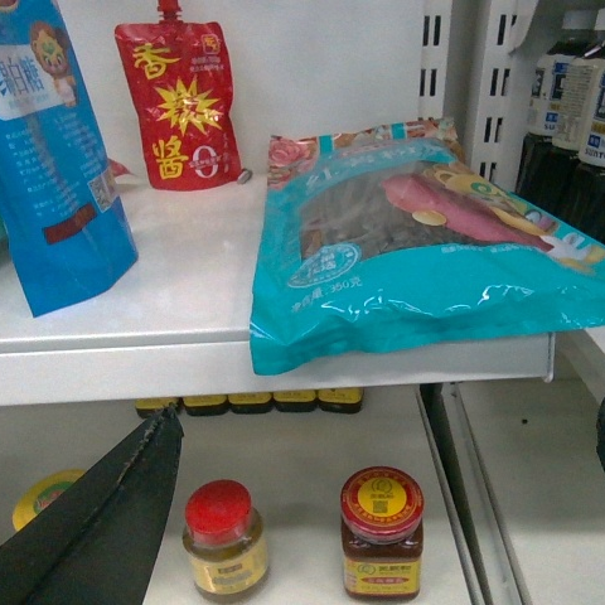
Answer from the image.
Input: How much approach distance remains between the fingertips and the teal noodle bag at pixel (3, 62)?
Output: Close to 8.2 inches.
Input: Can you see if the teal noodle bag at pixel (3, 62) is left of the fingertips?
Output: Yes
